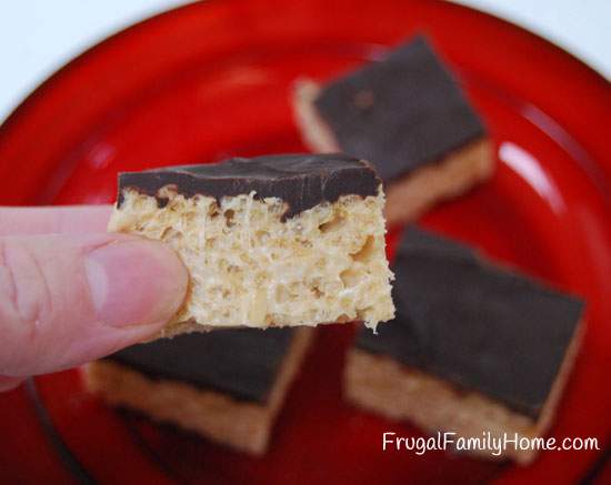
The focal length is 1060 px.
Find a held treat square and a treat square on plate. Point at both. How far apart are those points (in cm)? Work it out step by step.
Held treat square: pixel (267, 239), depth ~ 15.6 cm
Treat square on plate: pixel (467, 345), depth ~ 20.5 cm
Difference in the image plane ~ 4.2 cm
Depth difference = 20.5 - 15.6 = 4.9 cm
Distance = sqrt(difference in the image plane**2 + depth difference**2) = sqrt(4.2**2 + 4.9**2) = 6.5 cm
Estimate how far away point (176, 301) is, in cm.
15.7
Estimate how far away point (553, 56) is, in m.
0.250
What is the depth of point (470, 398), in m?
0.206
